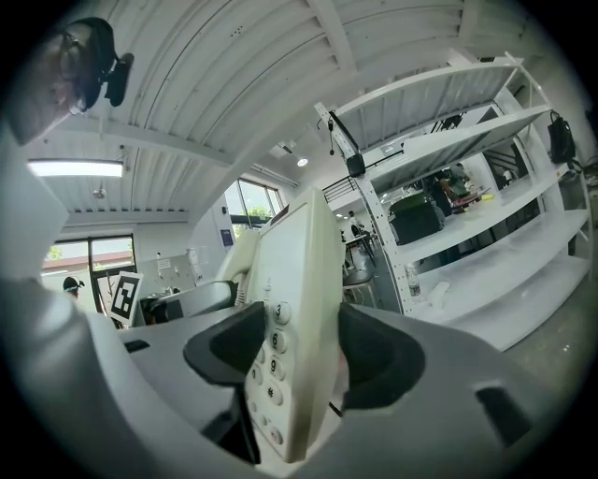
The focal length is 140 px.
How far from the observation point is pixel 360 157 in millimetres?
569

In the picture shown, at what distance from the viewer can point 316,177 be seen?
7120 millimetres

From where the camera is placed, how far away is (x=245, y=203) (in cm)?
511.3

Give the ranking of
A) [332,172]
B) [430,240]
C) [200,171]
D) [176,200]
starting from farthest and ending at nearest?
[332,172]
[176,200]
[200,171]
[430,240]

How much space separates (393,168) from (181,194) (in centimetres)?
311.3

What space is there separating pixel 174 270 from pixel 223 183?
172.5 centimetres

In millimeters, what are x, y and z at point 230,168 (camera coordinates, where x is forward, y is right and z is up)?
(1837, -1011, 948)

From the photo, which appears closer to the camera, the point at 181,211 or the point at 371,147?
the point at 371,147

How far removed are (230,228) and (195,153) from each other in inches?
103.72

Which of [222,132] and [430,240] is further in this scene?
[222,132]

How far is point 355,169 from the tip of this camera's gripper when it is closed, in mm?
657

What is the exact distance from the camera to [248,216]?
4.957 m

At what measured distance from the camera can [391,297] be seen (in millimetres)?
1466

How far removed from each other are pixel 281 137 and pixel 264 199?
486.5 cm

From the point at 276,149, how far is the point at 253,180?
167.7 cm

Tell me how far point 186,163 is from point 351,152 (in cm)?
223.1

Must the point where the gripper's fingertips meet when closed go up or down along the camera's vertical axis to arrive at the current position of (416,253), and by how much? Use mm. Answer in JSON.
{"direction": "down", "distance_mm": 35}

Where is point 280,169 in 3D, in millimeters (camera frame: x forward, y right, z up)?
(6774, -939, 3250)

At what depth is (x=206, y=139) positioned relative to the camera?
4.671ft

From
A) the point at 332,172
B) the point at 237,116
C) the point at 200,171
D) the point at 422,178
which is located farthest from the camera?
the point at 332,172

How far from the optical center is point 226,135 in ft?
4.925

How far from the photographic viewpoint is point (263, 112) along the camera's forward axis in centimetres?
138.5

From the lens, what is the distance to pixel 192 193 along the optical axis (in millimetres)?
2259

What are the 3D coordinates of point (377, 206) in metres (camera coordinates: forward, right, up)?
(0.591, 0.363, 0.125)

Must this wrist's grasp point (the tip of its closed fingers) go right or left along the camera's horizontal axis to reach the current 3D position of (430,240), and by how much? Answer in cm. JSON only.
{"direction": "right", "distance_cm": 63.3}

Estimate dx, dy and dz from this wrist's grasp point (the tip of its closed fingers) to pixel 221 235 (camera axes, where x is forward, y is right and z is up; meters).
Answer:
(3.350, -2.048, 0.003)

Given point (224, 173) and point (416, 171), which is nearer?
point (416, 171)
